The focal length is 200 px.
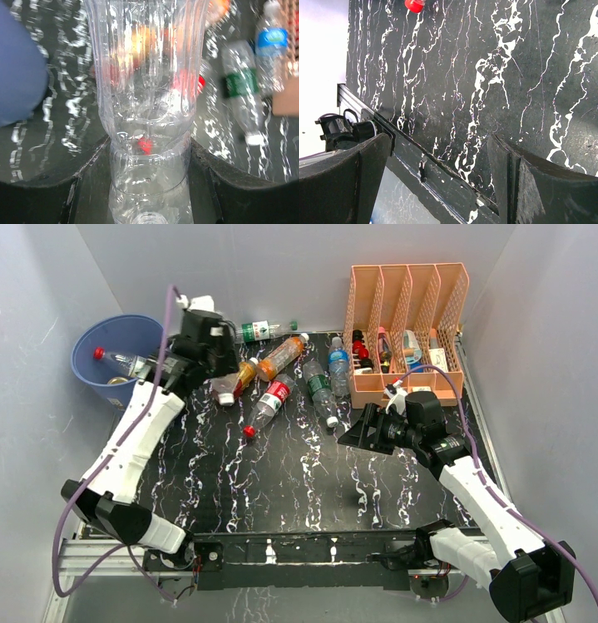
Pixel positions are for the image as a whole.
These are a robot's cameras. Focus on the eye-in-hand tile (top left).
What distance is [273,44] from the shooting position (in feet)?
1.445

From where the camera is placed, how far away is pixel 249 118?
431mm

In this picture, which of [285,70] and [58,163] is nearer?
[58,163]

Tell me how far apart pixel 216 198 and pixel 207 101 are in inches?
16.33

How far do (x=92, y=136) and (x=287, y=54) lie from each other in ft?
1.561

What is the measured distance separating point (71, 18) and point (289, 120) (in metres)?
0.572

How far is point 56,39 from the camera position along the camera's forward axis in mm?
441

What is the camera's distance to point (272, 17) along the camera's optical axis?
469mm

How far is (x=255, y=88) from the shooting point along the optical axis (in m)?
0.420

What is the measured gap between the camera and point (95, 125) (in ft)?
1.432

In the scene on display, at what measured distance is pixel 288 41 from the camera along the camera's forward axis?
1.488 ft

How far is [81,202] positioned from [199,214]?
0.060 m

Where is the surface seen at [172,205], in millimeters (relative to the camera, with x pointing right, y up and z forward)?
(15, -62, 132)

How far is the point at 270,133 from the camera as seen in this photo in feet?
1.585

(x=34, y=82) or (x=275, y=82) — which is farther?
(x=275, y=82)

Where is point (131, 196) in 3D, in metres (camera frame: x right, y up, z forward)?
(-0.011, -0.053, 0.127)

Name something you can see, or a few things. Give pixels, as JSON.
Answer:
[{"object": "clear bottle", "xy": [150, 93]}]

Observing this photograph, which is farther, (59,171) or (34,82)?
(34,82)
